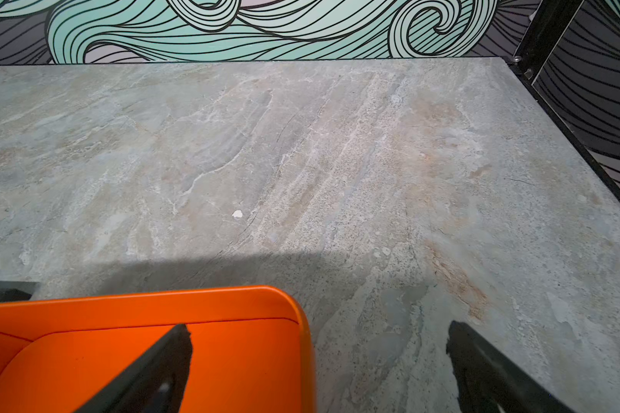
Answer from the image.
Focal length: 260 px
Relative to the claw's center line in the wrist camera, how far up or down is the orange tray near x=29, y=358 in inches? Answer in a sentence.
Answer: In the gripper's frame, the orange tray's up/down displacement from the approach line is 2.5 inches down.
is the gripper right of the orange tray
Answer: yes
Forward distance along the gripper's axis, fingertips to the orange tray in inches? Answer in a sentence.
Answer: The approach depth from the fingertips to the orange tray is about 1.4 inches.
